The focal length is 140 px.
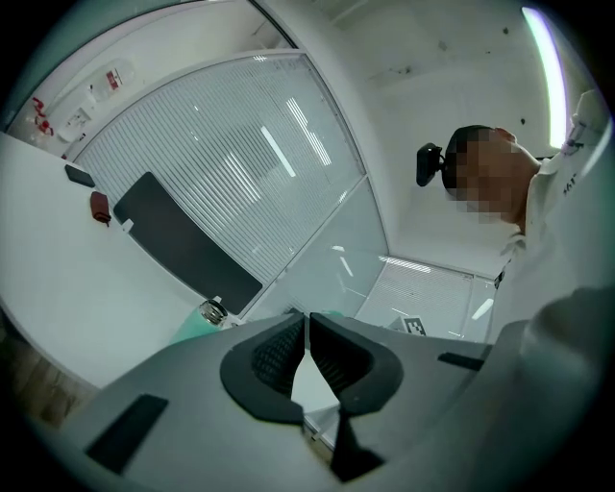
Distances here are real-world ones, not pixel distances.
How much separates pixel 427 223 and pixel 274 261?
5.990 feet

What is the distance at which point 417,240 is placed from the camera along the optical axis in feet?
5.488

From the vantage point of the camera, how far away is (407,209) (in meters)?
1.587

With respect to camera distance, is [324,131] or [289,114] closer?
[289,114]

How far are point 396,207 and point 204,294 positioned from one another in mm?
2116

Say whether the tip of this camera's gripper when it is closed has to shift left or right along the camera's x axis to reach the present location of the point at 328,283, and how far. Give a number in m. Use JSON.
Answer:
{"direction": "right", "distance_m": 0.177}

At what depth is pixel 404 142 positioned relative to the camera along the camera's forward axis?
1.179 m

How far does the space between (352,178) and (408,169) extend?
776mm

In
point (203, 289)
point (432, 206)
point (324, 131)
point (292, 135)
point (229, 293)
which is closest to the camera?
point (203, 289)

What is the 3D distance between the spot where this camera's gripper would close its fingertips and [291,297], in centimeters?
95.7

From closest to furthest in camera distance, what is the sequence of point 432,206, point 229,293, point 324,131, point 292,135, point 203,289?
1. point 203,289
2. point 229,293
3. point 292,135
4. point 324,131
5. point 432,206

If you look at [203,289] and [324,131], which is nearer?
[203,289]

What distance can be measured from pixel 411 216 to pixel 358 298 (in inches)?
48.27

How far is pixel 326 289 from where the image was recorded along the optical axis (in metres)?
1.220

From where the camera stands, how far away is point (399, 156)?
4.271 ft

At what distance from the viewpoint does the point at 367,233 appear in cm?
149.6

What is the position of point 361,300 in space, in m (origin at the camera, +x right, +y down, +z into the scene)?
(0.682, 0.699, 1.669)

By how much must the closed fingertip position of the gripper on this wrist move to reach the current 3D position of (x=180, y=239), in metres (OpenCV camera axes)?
(-0.568, -0.072, 0.413)

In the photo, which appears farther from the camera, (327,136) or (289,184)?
(327,136)

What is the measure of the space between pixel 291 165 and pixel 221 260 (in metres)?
0.684

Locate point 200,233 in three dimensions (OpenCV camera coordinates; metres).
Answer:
(-0.485, -0.046, 0.575)

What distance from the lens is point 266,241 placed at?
2.700ft

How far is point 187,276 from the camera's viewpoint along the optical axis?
1.848 ft

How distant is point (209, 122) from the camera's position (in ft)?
1.669

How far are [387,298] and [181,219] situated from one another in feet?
6.764

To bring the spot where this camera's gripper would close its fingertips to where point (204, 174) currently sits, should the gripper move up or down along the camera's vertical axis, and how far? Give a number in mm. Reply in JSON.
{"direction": "up", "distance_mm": 382}

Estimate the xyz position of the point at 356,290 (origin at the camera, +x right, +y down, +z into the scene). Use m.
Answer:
(0.571, 0.532, 1.559)
